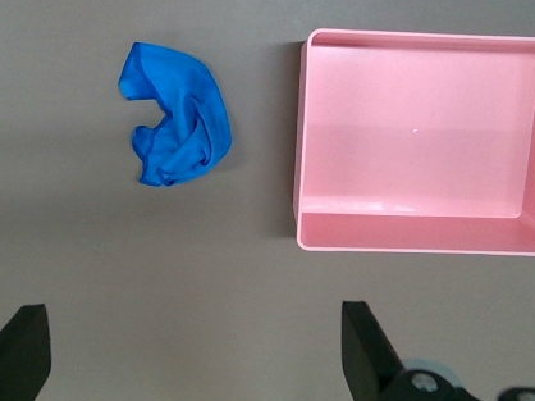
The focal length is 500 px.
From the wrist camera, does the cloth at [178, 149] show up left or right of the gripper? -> Left, judging by the image.
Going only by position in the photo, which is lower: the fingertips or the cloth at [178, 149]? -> In the photo, the fingertips appear lower than the cloth at [178, 149].
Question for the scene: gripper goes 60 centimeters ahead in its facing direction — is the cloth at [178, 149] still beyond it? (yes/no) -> No
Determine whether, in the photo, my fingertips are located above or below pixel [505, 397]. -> In the photo, the fingertips are above pixel [505, 397].
